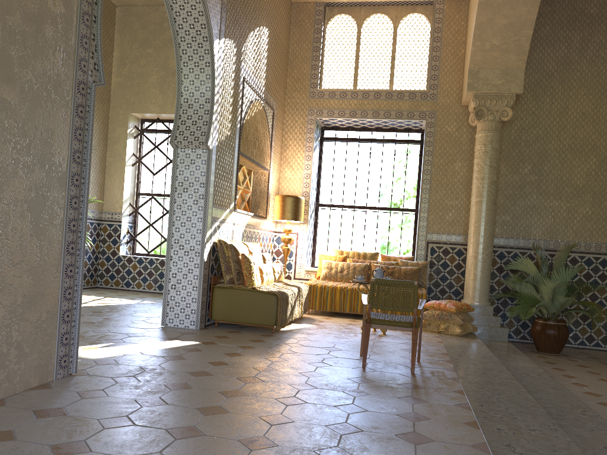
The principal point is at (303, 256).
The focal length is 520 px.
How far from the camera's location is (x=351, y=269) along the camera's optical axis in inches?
502

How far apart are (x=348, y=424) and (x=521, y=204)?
32.4 ft

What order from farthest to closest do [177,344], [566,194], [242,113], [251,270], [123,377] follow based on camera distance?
[566,194], [242,113], [251,270], [177,344], [123,377]

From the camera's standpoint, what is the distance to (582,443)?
516 centimetres

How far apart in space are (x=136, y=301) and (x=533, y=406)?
30.8 ft

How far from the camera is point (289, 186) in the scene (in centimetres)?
1383

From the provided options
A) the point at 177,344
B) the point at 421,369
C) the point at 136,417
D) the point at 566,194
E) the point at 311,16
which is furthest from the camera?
the point at 311,16

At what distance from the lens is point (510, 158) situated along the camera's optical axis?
12.8m

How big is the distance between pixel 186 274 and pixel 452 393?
4973mm

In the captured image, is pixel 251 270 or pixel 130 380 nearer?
pixel 130 380

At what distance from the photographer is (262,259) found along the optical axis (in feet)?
36.3

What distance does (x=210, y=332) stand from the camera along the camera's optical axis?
8.86m

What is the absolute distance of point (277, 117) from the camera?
1323 centimetres

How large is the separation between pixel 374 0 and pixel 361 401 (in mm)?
11377

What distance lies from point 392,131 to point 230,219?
6202mm

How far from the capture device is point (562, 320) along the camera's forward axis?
11.5 metres

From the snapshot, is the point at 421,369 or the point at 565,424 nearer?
the point at 565,424

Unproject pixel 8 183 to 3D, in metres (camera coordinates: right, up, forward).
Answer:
(-2.55, 0.63, 4.53)

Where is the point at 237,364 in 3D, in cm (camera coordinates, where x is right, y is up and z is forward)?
(-83, -137, 669)

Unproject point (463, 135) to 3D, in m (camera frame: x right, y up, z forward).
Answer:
(3.96, 3.01, 13.00)

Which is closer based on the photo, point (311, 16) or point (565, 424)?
point (565, 424)

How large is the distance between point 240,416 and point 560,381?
635cm

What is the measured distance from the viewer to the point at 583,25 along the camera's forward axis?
40.9 feet
